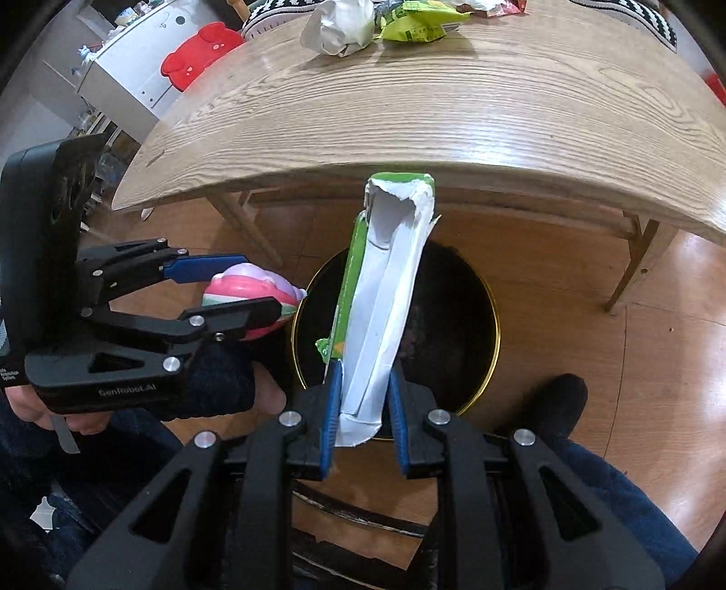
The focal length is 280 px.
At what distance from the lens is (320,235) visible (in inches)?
26.91

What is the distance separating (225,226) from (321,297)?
66.1 cm

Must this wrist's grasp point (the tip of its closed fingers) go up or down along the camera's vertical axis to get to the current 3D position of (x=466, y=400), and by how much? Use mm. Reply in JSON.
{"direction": "down", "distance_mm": 68}

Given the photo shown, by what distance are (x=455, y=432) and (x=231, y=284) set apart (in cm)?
13.0

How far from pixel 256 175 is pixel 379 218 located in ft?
0.37

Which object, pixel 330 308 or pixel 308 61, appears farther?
pixel 330 308

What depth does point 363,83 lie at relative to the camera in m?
0.17

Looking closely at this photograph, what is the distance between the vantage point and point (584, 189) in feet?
0.34

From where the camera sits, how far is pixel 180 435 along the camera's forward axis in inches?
26.58

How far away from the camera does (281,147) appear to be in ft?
0.58

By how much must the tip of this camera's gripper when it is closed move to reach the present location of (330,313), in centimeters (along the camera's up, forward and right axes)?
(1.5, 25.8, -4.8)

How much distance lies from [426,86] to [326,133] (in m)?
0.08

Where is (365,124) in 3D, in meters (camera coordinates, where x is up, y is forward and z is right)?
(0.112, 0.155, 0.001)

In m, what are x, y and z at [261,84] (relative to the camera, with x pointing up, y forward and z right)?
(0.254, 0.242, -0.123)

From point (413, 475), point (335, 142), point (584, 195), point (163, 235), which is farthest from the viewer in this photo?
point (163, 235)

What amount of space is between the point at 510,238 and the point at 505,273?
0.270ft

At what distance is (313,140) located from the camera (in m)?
0.17

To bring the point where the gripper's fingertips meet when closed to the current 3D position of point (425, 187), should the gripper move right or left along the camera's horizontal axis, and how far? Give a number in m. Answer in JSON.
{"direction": "right", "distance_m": 0.023}

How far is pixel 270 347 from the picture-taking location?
0.55 m

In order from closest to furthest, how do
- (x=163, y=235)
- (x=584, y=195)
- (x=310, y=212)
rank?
1. (x=584, y=195)
2. (x=310, y=212)
3. (x=163, y=235)

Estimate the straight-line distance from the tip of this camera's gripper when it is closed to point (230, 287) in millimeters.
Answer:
86

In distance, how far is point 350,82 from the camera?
17.9 centimetres

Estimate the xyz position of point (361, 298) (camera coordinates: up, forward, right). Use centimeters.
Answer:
(0.0, 12.5, -0.1)

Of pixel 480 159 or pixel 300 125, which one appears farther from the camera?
pixel 300 125

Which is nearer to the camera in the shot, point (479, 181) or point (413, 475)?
point (413, 475)

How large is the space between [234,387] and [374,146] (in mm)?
422

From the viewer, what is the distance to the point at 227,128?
0.743 ft
